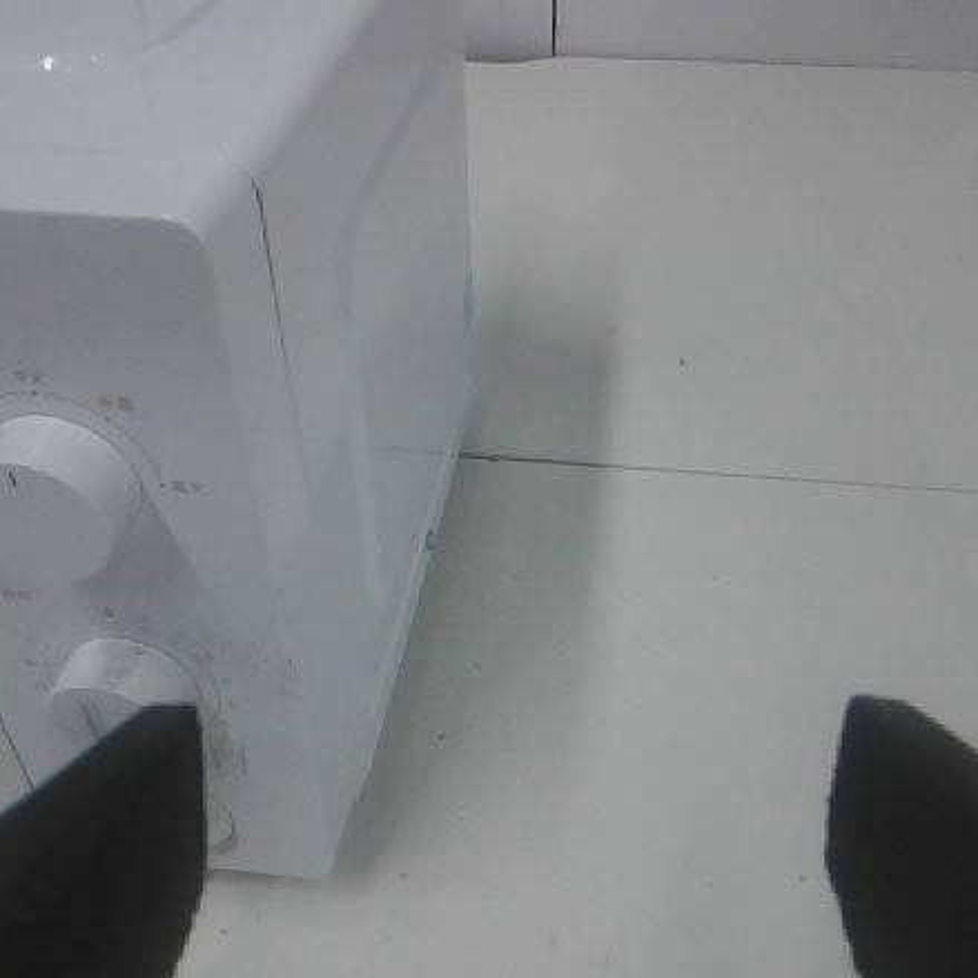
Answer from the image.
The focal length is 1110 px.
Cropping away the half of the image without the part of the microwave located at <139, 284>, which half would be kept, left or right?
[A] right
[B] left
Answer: [B] left
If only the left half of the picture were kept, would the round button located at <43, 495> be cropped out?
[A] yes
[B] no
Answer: [B] no
